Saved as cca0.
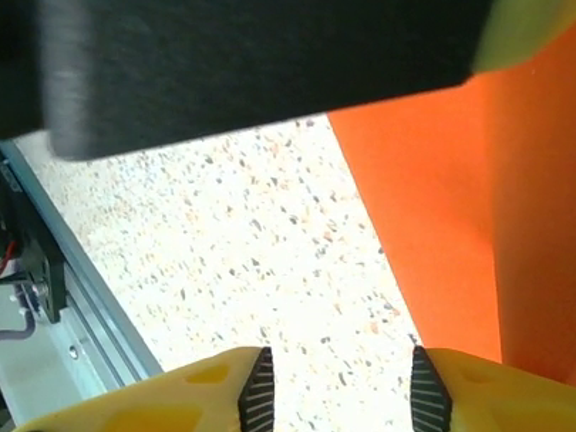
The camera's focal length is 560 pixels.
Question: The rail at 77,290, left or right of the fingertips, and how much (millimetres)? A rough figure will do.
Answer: left: 171

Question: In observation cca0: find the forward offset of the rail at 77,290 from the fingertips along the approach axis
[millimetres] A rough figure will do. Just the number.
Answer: 221

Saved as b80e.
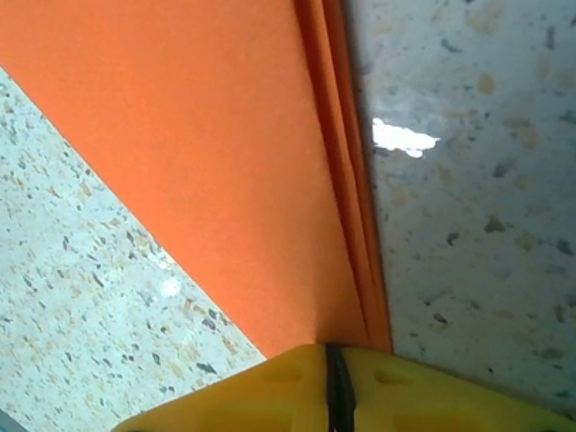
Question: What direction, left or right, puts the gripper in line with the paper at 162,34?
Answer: left

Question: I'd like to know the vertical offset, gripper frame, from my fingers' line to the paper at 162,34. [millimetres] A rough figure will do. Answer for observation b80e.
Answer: up: 54

